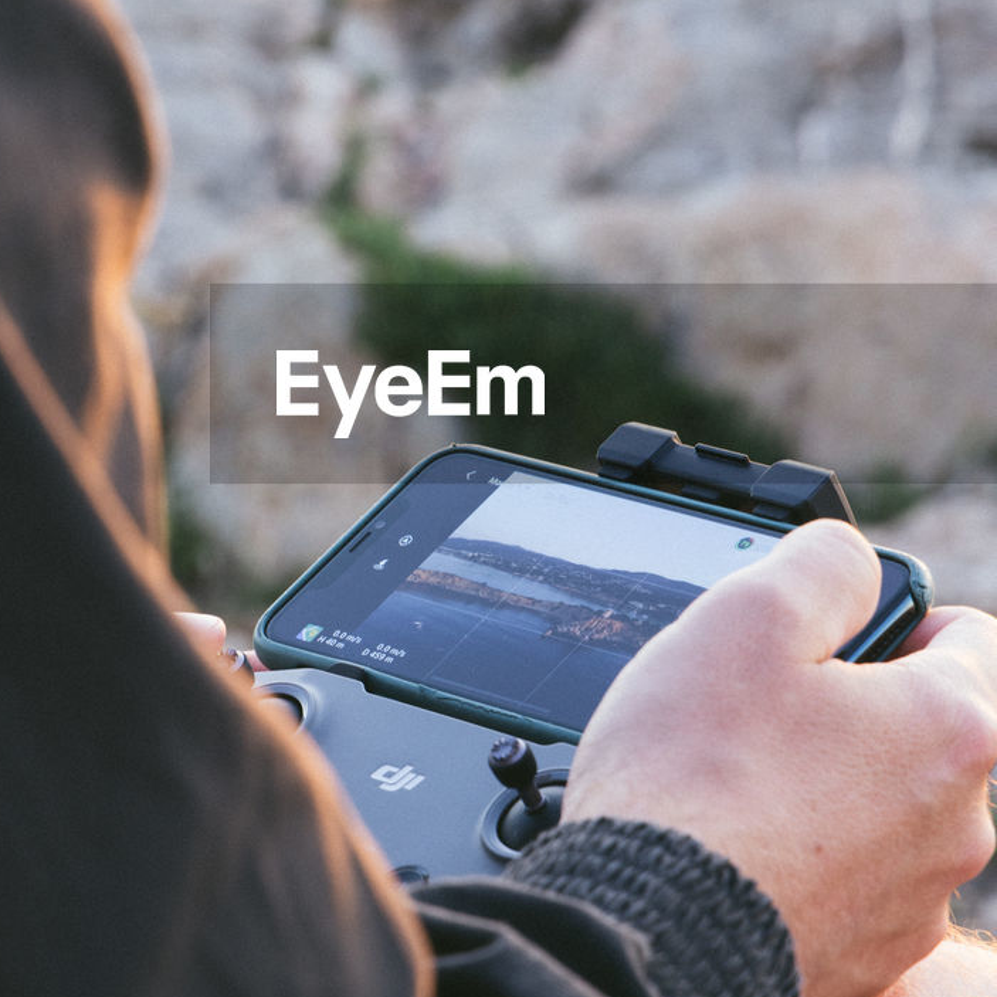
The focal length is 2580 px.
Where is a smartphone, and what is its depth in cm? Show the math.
Position in the image: (528, 589)
Endpoints: (271, 604), (919, 566)
Span in the image = √((919 - 271)² + (604 - 566)²) = 649 px
Physical span ≈ 15.9 cm
Distance = focal length × physical span / span in the image = 2580 × 15.9 / 649 = 63.2 cm
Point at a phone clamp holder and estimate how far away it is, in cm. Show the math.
Position in the image: (722, 475)
Endpoints: (597, 447), (853, 511)
Span in the image = √((853 - 597)² + (511 - 447)²) = 264 px
Physical span ≈ 6.5 cm
Distance = focal length × physical span / span in the image = 2580 × 6.5 / 264 = 63.5 cm
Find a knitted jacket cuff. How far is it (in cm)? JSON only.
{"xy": [688, 939], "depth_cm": 52.2}
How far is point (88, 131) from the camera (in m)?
0.48
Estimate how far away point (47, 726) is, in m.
0.47
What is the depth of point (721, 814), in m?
0.54
